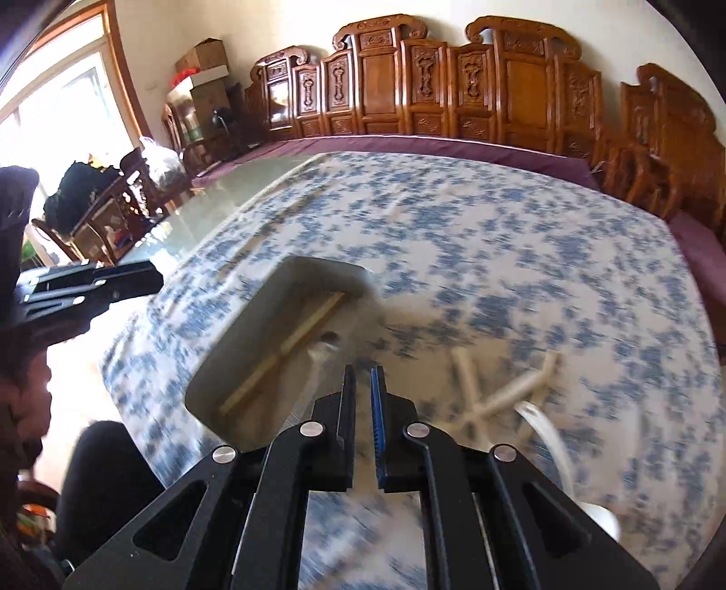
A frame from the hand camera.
Less than 1900 mm from the camera: is that where the surface at [388, 140] is? Answer yes or no. Yes.
Measure how far the surface at [165, 130] and the surface at [573, 405] are from each other. Use mm. Tell me briefly. Close to 2452 mm.
Guess how far the surface at [385, 517] is from the lens. Use mm. Tell me briefly. Around 174 mm.
how far past the surface at [385, 437] is the surface at [165, 130], depth-wise
Use mm. Tell me briefly. I'd say 1289 mm.
What is the depth value of the surface at [272, 250], in mm? Tell me briefly. Approximately 438 mm.
What's the camera's distance to the surface at [404, 308], in mm? Tell me briefly. The surface at [404, 308] sits about 311 mm away.
What's the distance from my viewpoint to the surface at [573, 405], in mm? Tell me briefly. The camera is 196 mm from the surface at [573, 405].
Checking: how far is the surface at [272, 250] from the surface at [388, 140], in mm? Tell me briefly. That's roughly 993 mm.
